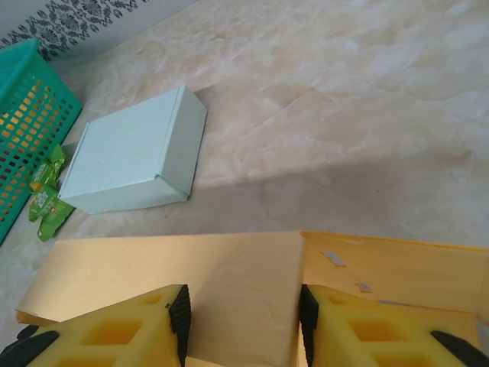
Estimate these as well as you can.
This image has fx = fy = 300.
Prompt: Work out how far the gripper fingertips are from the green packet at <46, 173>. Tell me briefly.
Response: 42.7 centimeters away.

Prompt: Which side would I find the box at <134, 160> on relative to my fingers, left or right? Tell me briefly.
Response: Pretty sure it's left.

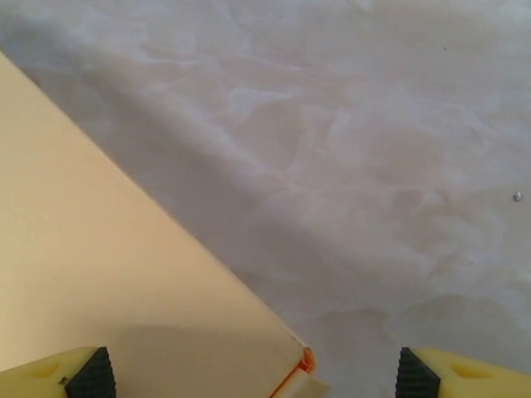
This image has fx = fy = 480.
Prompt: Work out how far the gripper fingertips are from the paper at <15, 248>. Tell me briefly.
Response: 6.0 centimeters away.

